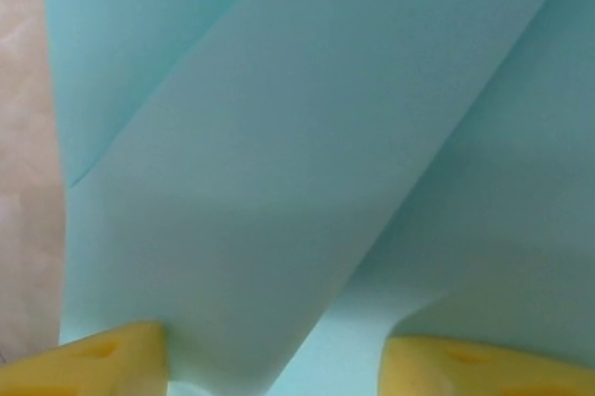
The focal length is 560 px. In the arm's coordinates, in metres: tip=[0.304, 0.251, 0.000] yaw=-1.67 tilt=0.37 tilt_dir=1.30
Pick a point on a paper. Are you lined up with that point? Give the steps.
Paper: pixel (247, 141)
Where the gripper would land: (288, 347)
Error right in the image: about -0.005 m
Error up in the image: about 0.038 m
Image right, in the arm's axes = (cos(yaw), sin(yaw)) = (cos(-1.67), sin(-1.67)) = (-0.099, -0.995)
Image up, in the arm's axes = (-sin(yaw), cos(yaw)) = (0.995, -0.099)
Move = error right * image right + error up * image up = -0.005 * (-0.099, -0.995) + 0.038 * (0.995, -0.099) = (0.038, 0.001) m
Goal = tip + move = (0.304, 0.251) + (0.038, 0.001) = (0.342, 0.252) m
Length of the move = sqrt(0.038^2 + 0.001^2) = 0.038 m
Lined up (within 0.02 m)? 0.038 >= 0.02, so no
